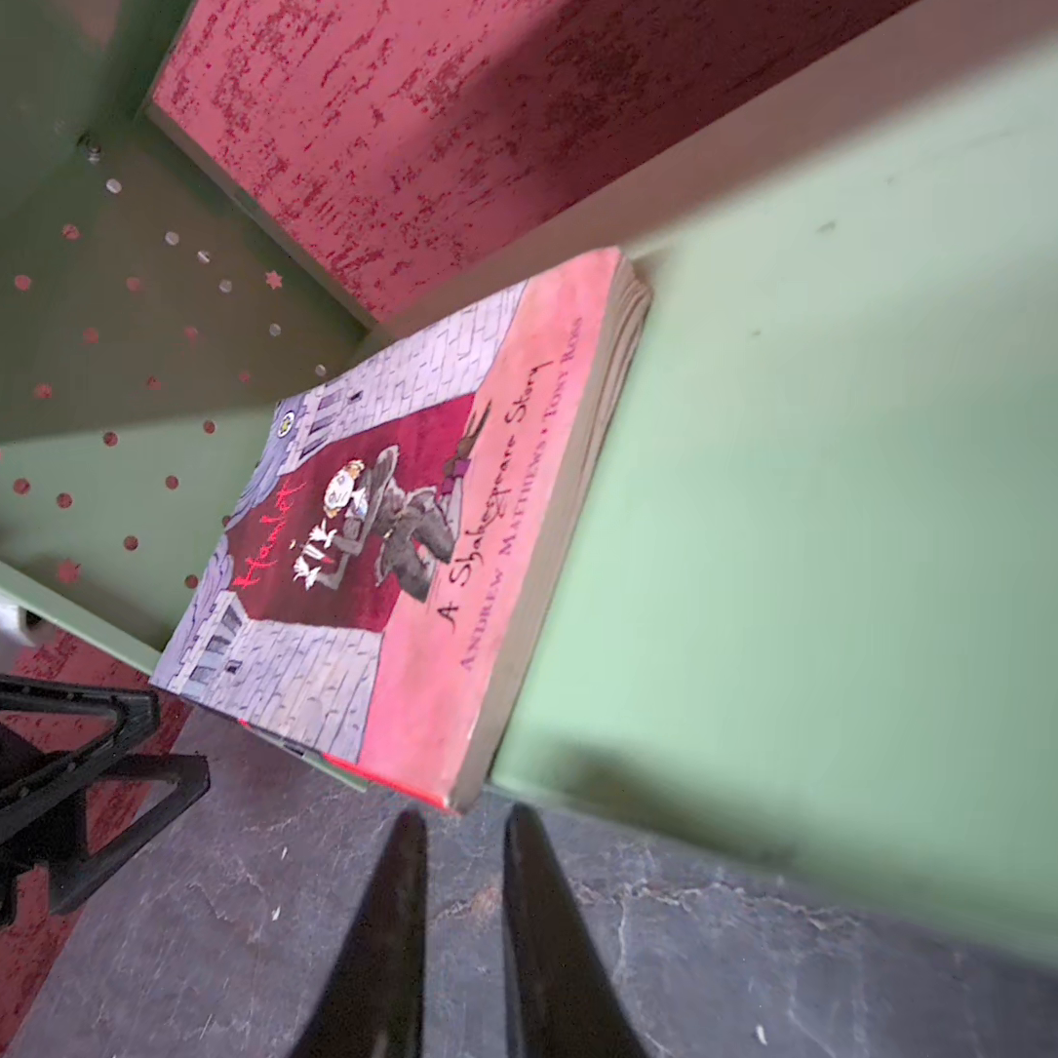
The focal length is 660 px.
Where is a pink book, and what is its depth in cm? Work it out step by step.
Location: (358, 631)
Edges: (309, 751), (490, 296)
Span in the image = sqrt((490 - 309)**2 + (751 - 296)**2) = 490 px
Actual span ~ 13.2 cm
Distance from the camera = focal length * actual span / span in the image = 660 * 13.2 / 490 = 17.8 cm
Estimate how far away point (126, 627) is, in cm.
27.4
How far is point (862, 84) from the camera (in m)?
0.16
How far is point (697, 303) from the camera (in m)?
0.16
